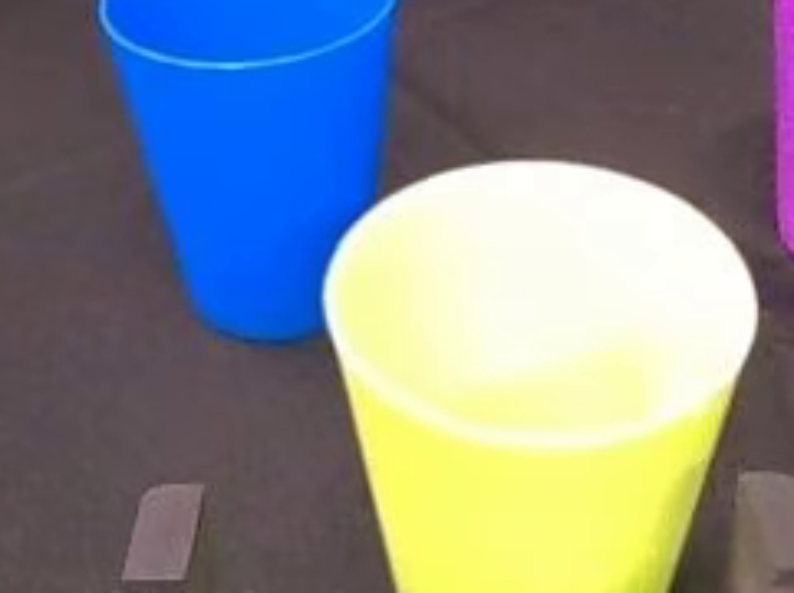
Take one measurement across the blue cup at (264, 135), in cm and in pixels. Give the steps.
Real size ≈ 5.2 cm
Edges: (140, 135), (383, 135)
Apparent size = 383 − 140 = 243 px
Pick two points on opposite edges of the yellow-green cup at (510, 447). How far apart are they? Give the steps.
Real size ≈ 5.7 cm
Edges: (372, 483), (732, 391)
Apparent size = √((732 − 372)² + (483 − 391)²) = 372 px
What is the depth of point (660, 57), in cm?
40.8
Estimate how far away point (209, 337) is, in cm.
30.8
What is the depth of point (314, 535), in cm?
25.8
